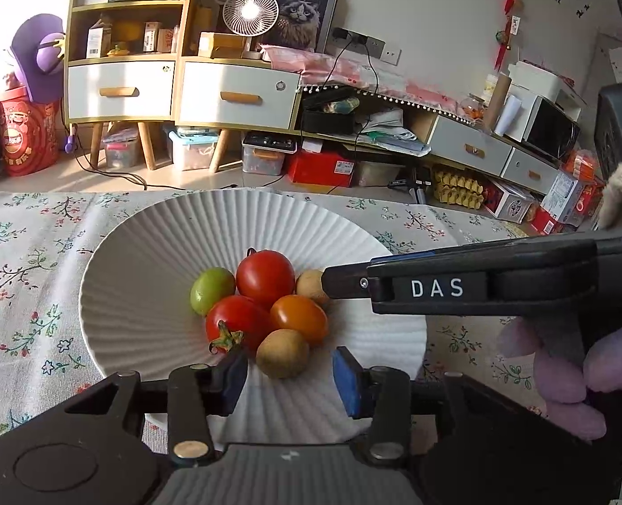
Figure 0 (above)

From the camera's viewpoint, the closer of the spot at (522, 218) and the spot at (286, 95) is the spot at (286, 95).
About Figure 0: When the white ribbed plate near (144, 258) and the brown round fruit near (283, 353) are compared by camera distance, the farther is the white ribbed plate.
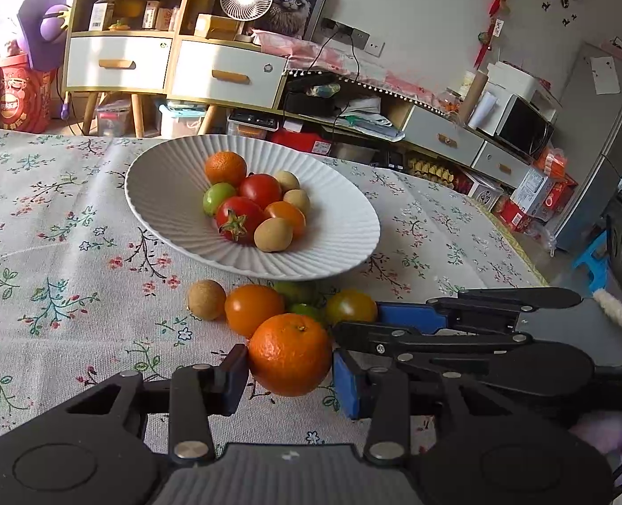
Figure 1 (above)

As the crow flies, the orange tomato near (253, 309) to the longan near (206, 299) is 1.1 in.
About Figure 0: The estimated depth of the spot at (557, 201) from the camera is 57.2 in.
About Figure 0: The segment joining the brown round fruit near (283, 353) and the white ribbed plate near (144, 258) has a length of 4.4 in.
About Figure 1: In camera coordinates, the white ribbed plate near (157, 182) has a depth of 9.5 in.
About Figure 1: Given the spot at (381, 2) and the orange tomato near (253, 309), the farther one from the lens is the spot at (381, 2).
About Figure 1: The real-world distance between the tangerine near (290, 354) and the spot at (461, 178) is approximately 66.6 in.
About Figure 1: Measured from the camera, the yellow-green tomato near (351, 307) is 8.0 in away.
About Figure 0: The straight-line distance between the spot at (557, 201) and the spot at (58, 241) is 79.6 in.
